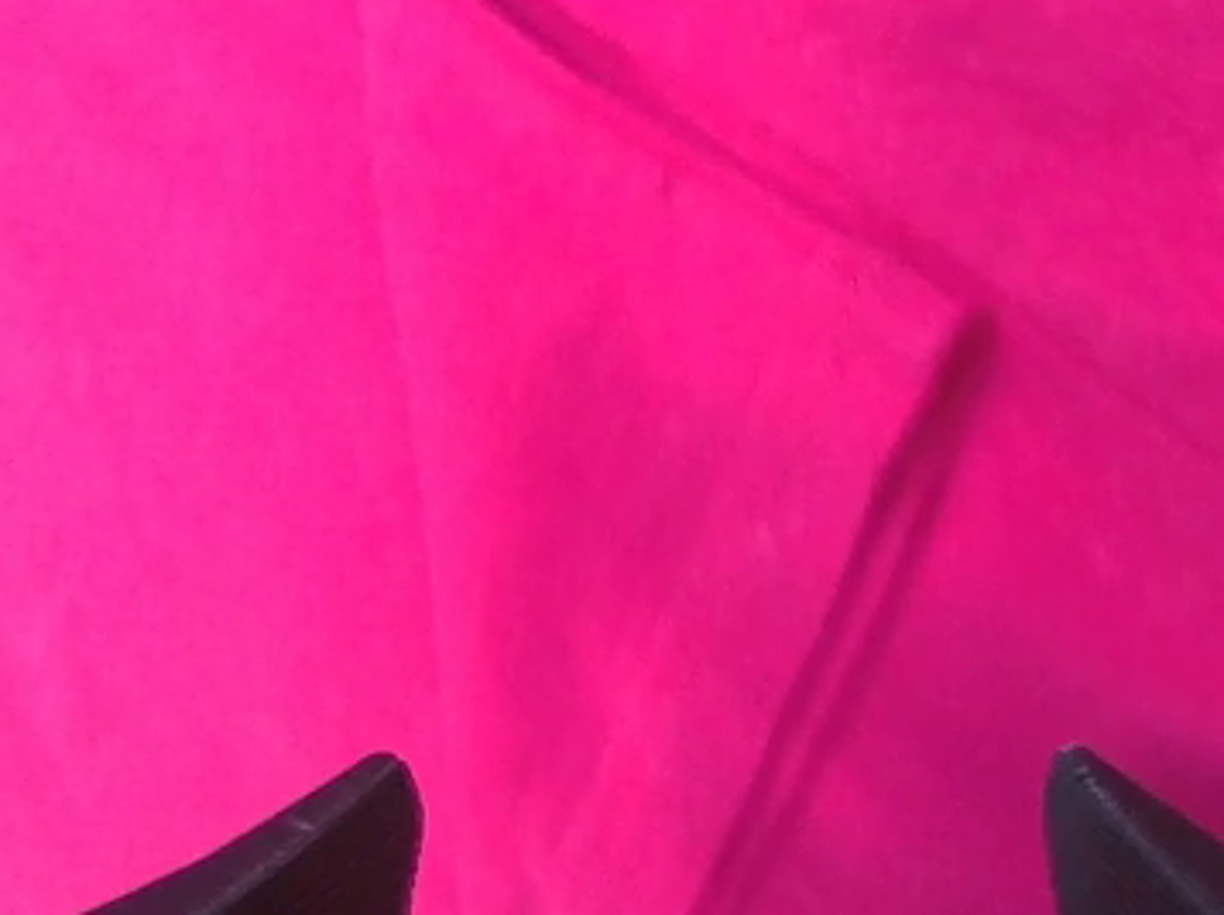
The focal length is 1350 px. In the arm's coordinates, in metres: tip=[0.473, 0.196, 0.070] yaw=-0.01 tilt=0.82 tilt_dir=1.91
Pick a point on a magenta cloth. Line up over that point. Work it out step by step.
Magenta cloth: pixel (718, 316)
Spot straight below the gripper: (837, 713)
Offset right in the picture ≈ -0.015 m
Offset up in the picture ≈ 0.055 m
Picture right, in the arm's axes = (cos(yaw), sin(yaw)) = (cos(-0.01), sin(-0.01)) = (1.000, -0.010)
Picture up, in the arm's axes = (-sin(yaw), cos(yaw)) = (0.010, 1.000)
Move = offset right × picture right + offset up × picture up = -0.015 × (1.000, -0.010) + 0.055 × (0.010, 1.000) = (-0.014, 0.055) m
New position = tip + move = (0.473, 0.196) + (-0.014, 0.055) = (0.459, 0.251) m
Length of the move = √((-0.014)² + 0.055²) = 0.057 m
Already lined up (within 0.02 m)? 0.057 ≥ 0.02, so no
